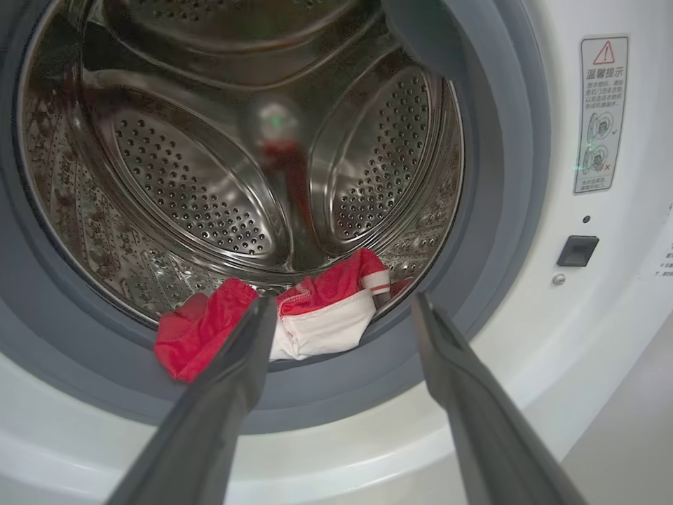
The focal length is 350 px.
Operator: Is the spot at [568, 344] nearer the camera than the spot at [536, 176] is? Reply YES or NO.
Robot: NO
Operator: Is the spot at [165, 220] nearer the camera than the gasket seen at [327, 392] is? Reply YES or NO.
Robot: NO
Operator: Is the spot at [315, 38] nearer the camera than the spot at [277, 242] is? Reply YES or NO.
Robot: YES
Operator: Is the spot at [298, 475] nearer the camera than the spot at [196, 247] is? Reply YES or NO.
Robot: YES
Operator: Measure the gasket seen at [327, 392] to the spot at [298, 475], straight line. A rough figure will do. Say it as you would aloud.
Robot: Ninety-two millimetres
